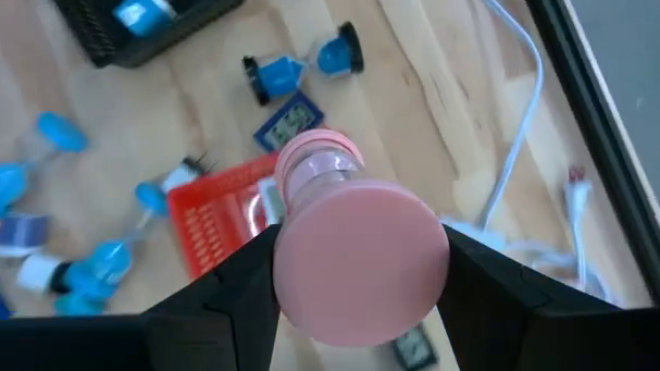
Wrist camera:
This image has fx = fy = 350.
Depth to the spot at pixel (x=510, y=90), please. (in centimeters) Estimated at 34.4 cm.
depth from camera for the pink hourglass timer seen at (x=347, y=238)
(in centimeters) 8.2 cm.
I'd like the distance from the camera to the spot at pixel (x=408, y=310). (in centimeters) Around 9.0 cm.
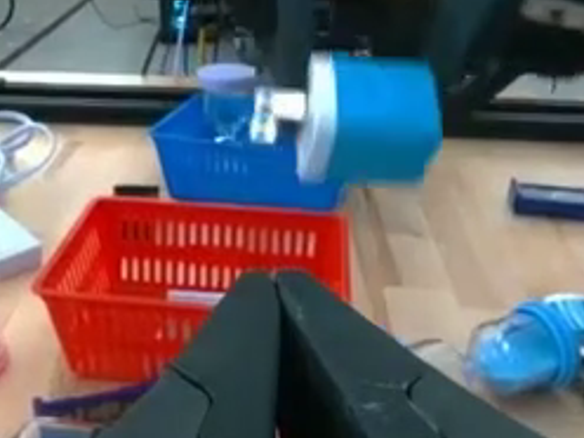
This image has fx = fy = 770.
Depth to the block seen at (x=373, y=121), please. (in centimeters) Estimated at 23.0 cm.
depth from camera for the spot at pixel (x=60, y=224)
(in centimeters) 54.3 cm.
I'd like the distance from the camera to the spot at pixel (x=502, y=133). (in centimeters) Around 75.0 cm.
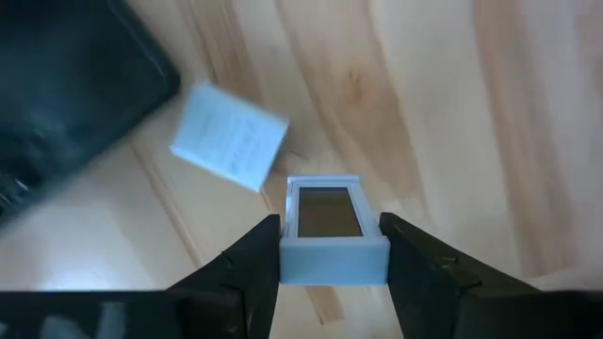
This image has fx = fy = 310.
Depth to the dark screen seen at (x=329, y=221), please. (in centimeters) Estimated at 10.5 cm.
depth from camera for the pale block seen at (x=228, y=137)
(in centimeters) 13.9 cm.
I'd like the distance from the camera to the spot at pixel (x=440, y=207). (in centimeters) Around 17.7 cm.
